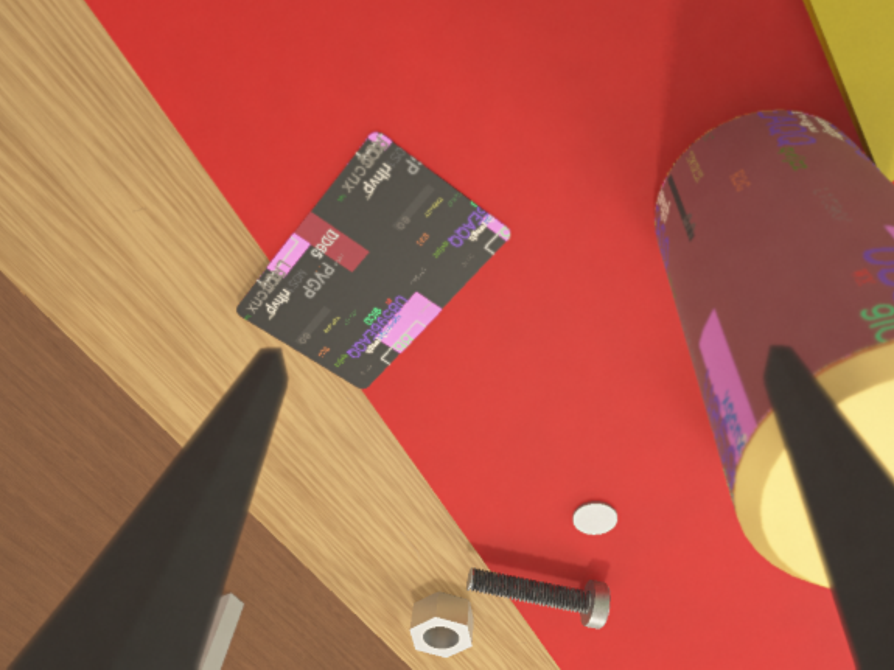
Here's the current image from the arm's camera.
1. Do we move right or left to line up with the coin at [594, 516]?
right
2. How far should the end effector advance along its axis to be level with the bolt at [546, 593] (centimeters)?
~11 cm
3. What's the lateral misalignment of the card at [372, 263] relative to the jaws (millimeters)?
51 mm to the left
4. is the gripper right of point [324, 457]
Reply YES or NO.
YES
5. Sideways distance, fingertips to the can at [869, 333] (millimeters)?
59 mm to the right
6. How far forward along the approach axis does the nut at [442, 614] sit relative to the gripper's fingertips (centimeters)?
~11 cm
